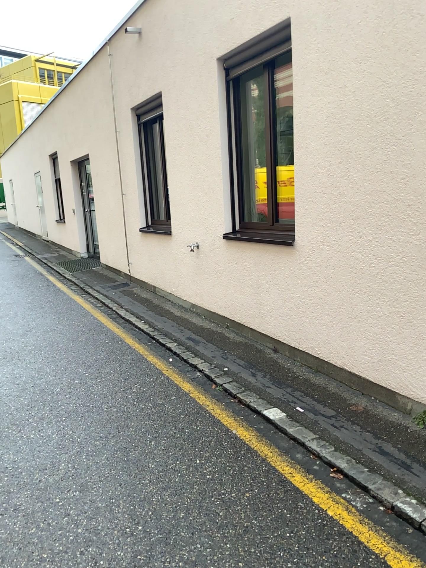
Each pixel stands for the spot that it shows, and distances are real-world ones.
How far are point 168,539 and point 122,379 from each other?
6.26 ft

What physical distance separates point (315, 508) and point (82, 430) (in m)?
1.58

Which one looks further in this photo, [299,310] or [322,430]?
[299,310]

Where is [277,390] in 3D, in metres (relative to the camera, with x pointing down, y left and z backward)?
(0.86, -0.50, -3.60)

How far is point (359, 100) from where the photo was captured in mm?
3078

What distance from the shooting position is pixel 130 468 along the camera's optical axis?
2.68m

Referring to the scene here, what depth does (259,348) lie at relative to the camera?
4477mm

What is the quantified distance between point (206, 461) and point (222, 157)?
9.89ft

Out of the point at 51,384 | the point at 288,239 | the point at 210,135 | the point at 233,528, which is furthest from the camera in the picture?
the point at 210,135

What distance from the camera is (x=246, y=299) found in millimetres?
4688

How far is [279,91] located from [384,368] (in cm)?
260

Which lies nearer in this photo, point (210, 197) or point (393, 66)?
point (393, 66)

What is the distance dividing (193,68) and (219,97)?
0.57 m

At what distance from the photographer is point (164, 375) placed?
4031 mm

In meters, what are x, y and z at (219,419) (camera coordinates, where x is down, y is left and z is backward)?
(0.97, -0.05, -3.24)

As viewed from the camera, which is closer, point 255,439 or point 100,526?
point 100,526

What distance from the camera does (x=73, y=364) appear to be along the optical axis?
13.9ft

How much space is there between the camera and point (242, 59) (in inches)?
169

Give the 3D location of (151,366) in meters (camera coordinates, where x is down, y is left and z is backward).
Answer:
(0.79, 0.55, -4.23)

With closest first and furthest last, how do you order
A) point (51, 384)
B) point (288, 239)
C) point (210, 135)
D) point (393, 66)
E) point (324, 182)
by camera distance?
point (393, 66) → point (324, 182) → point (51, 384) → point (288, 239) → point (210, 135)

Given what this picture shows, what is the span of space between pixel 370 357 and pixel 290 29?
2.53m

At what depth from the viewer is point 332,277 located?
3549 millimetres

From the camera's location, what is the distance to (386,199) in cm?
299
